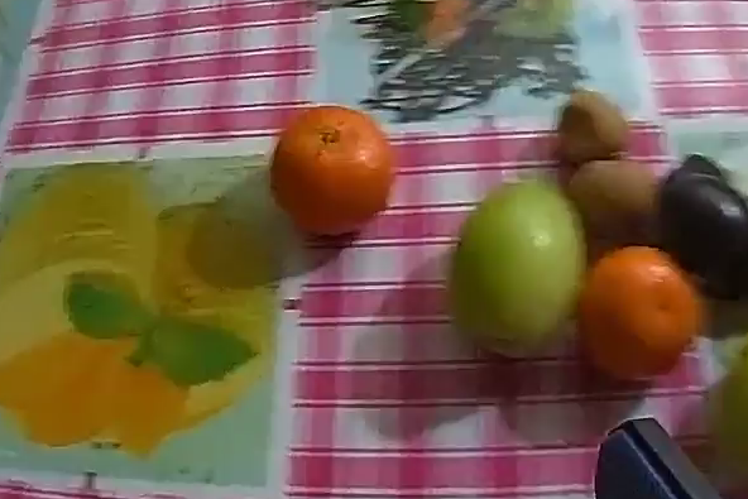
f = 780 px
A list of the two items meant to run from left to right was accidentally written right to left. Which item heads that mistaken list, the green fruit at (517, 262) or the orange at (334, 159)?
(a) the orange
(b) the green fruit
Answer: (b) the green fruit
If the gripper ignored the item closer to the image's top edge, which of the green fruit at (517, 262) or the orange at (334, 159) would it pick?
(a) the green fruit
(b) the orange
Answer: (a) the green fruit
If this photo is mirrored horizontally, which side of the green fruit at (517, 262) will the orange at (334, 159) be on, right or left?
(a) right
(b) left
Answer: (a) right
